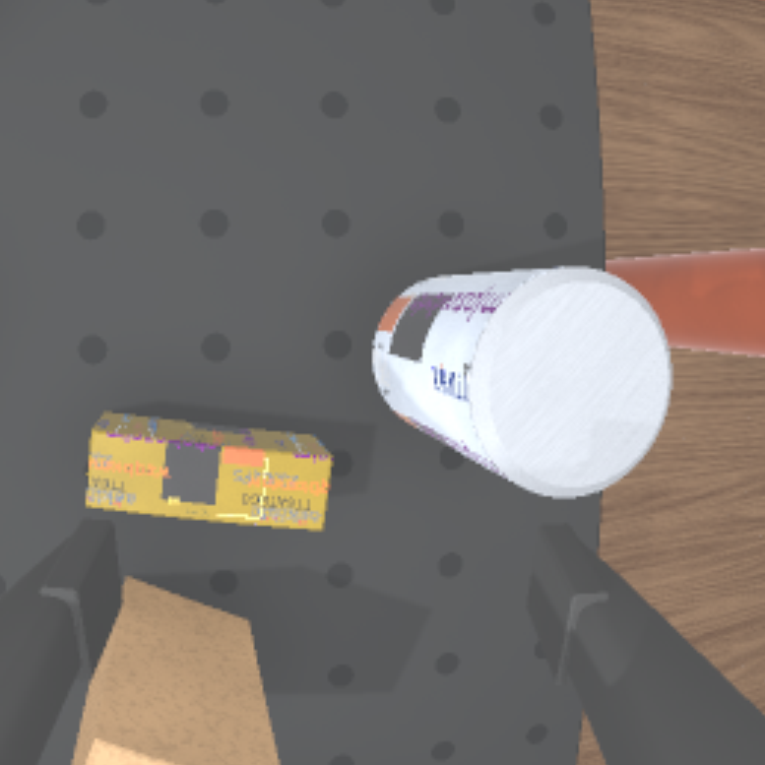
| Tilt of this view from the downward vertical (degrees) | 15 |
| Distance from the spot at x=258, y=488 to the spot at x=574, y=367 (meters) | 0.121 |
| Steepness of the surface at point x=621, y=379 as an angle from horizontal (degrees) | 0 |
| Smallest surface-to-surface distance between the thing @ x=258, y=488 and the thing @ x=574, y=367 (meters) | 0.032 |
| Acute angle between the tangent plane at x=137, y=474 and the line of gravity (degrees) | 90 |
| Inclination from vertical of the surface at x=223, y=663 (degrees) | 0 |
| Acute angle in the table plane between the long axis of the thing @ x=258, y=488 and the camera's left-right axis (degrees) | 8 |
